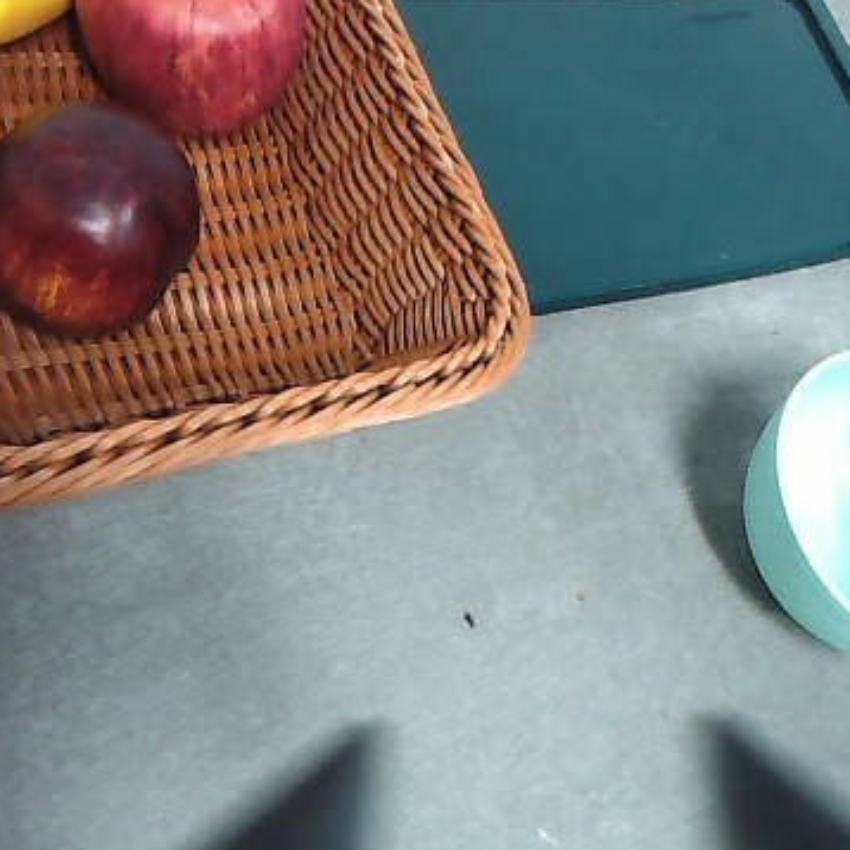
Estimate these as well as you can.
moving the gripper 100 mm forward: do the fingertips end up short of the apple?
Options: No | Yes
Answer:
Yes
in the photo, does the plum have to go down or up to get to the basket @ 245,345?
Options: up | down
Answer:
down
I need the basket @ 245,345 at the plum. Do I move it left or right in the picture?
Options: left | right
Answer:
left
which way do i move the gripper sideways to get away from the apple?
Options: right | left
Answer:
right
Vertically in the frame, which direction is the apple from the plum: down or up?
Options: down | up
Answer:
up
